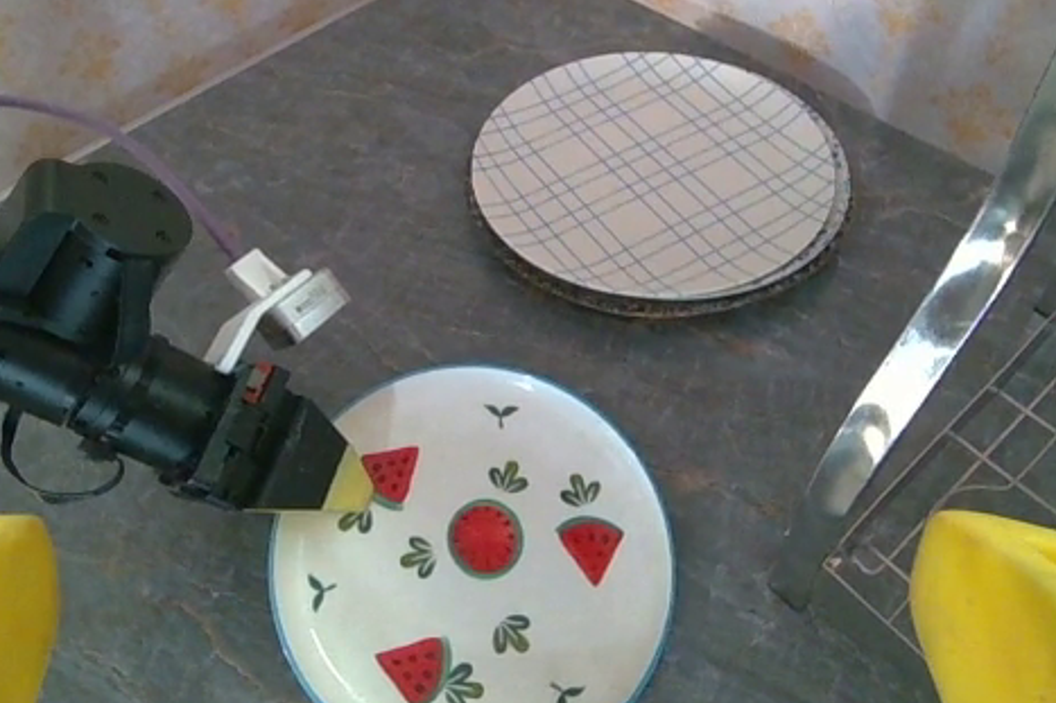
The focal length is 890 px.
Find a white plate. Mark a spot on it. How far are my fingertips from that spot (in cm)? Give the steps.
Where the fingertips would meet: at (485, 555), depth: about 9.3 cm
White plate: at (525, 658), depth: about 42.3 cm
Forward = object depth - fingertip depth = 42.3 - 9.3 = 33.0 cm
Right of the fingertips: about 2.1 cm
Down from the fingertips: about 17.5 cm
Distance = sqrt(forward^2 + right^2 + down^2) = sqrt(33.0^2 + 2.1^2 + 17.5^2) = 37.4 cm
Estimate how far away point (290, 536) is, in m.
0.459
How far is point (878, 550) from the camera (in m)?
0.438
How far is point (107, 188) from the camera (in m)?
0.369
